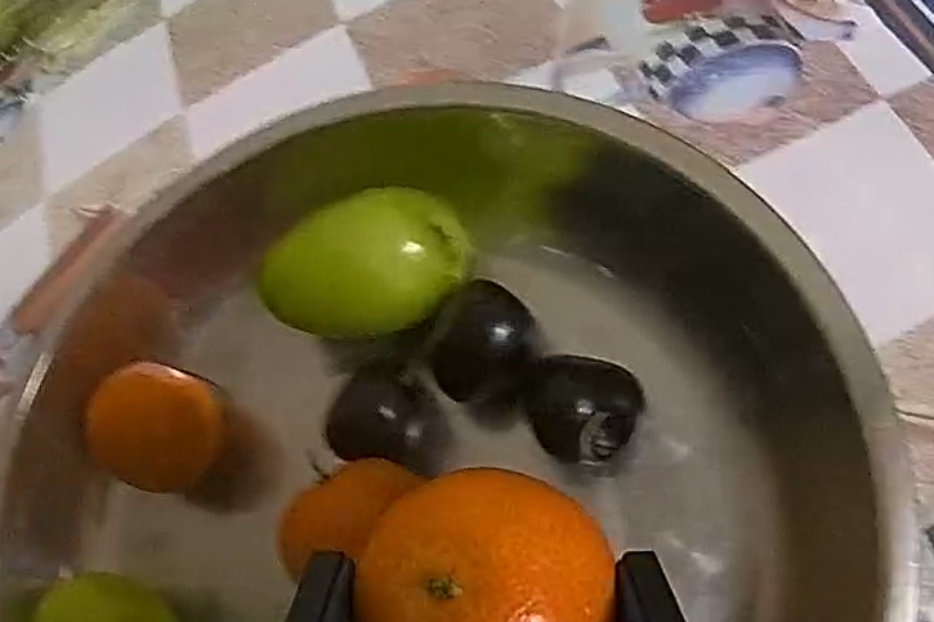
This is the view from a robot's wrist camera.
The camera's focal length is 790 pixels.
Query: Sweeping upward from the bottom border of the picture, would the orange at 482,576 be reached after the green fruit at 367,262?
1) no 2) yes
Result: 1
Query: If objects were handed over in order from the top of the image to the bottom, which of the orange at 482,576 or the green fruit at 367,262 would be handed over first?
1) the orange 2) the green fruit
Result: 2
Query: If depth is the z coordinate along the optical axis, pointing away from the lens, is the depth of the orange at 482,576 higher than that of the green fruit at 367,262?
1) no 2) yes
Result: 1
